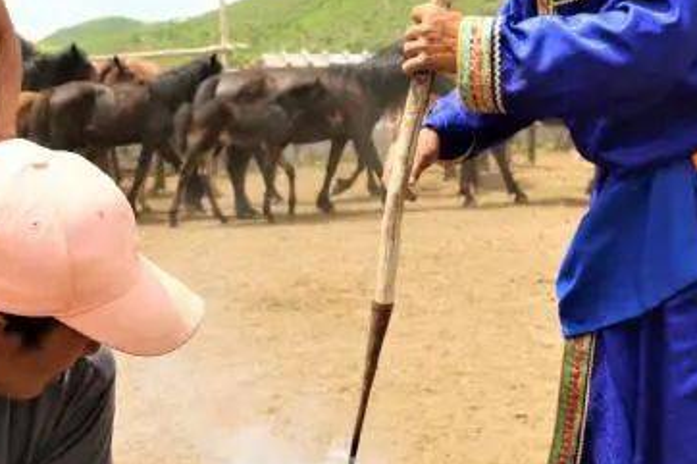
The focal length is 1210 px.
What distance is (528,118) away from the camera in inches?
124

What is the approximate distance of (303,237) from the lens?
12.6 m

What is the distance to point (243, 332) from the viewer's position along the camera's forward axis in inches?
296

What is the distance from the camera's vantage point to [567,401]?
3.29 metres

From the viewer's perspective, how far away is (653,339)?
307 cm

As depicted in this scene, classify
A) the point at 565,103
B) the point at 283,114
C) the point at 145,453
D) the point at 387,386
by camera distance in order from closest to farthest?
the point at 565,103 → the point at 145,453 → the point at 387,386 → the point at 283,114

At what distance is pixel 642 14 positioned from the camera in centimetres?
268

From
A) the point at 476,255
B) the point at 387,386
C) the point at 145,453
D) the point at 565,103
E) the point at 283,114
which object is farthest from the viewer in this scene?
the point at 283,114

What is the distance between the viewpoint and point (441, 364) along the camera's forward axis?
653 cm

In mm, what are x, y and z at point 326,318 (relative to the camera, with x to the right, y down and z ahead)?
(-144, 565, 7862)

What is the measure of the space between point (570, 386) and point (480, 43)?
3.35ft

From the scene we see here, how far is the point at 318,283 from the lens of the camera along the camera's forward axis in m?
9.33

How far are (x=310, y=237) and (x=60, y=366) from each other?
10.9 metres

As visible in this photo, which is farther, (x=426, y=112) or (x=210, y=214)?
(x=210, y=214)

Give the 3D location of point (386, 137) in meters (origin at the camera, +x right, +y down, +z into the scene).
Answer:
(0.65, -1.64, 21.10)

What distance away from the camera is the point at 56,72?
18002mm

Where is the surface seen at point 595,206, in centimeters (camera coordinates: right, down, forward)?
(65, -7, 318)

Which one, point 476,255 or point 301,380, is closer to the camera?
point 301,380

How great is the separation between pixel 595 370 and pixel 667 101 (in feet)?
2.45

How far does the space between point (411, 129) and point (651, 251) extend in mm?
681

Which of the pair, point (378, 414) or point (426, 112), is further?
point (378, 414)

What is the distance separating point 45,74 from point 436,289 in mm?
10880

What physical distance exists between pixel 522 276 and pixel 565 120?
6537mm
